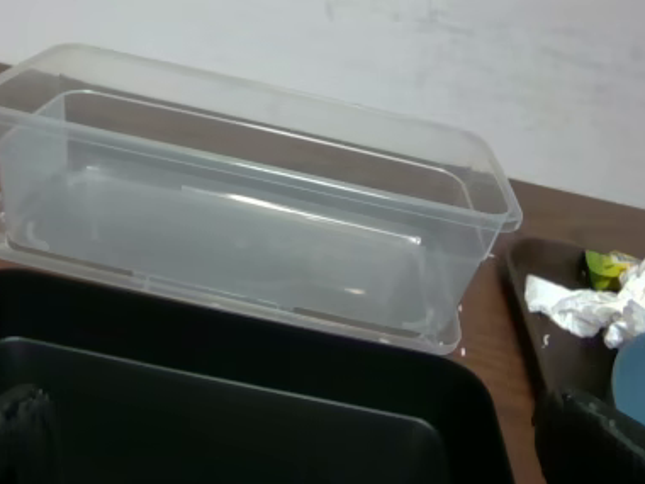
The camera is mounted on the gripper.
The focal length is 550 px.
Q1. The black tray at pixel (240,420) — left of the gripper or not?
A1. yes

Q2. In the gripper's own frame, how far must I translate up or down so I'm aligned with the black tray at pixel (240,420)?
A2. down: 0.142 m

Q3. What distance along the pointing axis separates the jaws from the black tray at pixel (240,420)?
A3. ~0.136 m

